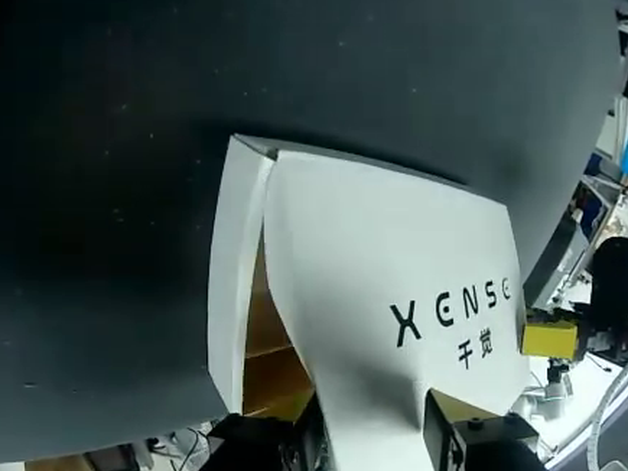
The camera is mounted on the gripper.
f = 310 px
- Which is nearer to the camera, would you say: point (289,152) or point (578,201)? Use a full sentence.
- Comparing point (289,152) and point (578,201), the smaller distance from the camera belongs to point (289,152).
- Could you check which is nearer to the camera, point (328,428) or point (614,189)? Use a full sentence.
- Of point (328,428) and point (614,189), the shallower in depth is point (328,428).
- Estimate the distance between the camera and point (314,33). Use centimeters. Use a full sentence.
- From the look of it, point (314,33) is 11.1 cm from the camera.
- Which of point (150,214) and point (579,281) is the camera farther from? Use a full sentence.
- From the camera's viewpoint, the farther of point (150,214) and point (579,281) is point (579,281).
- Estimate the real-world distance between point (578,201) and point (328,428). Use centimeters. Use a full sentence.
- Measured point to point, point (578,201) and point (328,428) are 407.7 cm apart.
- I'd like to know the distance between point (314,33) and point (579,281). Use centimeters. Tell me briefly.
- distance from point (314,33) to point (579,281) is roughly 445.8 cm
